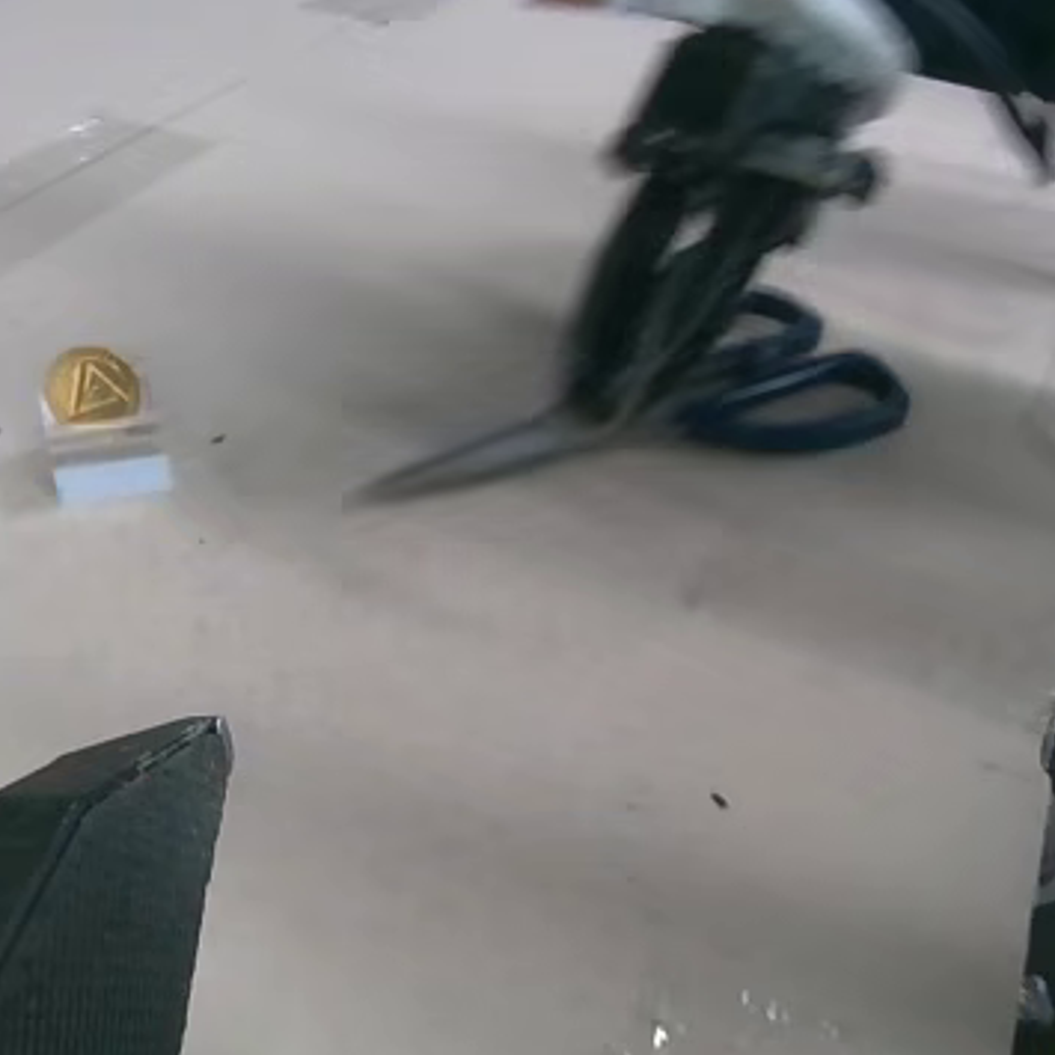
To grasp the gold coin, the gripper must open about 2cm.
